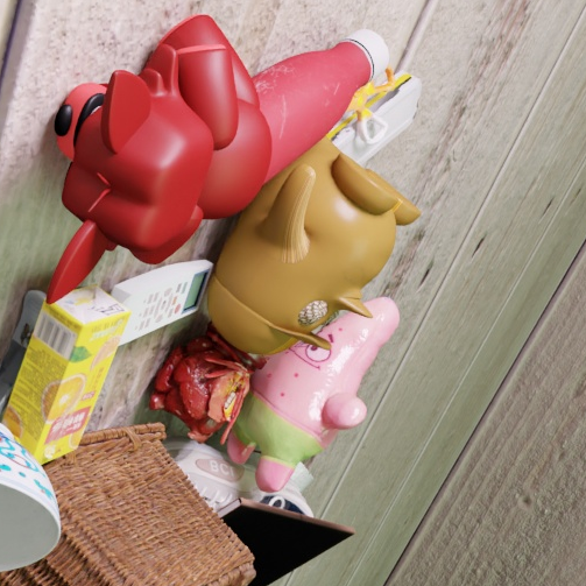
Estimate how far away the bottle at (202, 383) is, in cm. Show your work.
Edge pixels: (248, 354), (188, 436)
Actual size ≈ 9.9 cm
Apparent size = √((248 − 188)² + (436 − 354)²) = 102 px
Focal length ≈ 1070 px
Distance from the camera = focal length × actual size ÷ apparent size = 1070 × 9.9 ÷ 102 = 103.9 cm
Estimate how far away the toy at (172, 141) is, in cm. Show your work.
Edge pixels: (47, 290), (271, 150)
Actual size ≈ 17.2 cm
Apparent size = √((271 − 47)² + (290 − 150)²) = 264 px
Distance from the camera = focal length × actual size ÷ apparent size = 1070 × 17.2 ÷ 264 = 69.7 cm
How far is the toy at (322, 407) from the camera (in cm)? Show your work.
Edge pixels: (228, 456), (399, 314)
Actual size ≈ 22.8 cm
Apparent size = √((399 − 228)² + (456 − 314)²) = 222 px
Distance from the camera = focal length × actual size ÷ apparent size = 1070 × 22.8 ÷ 222 = 109.9 cm
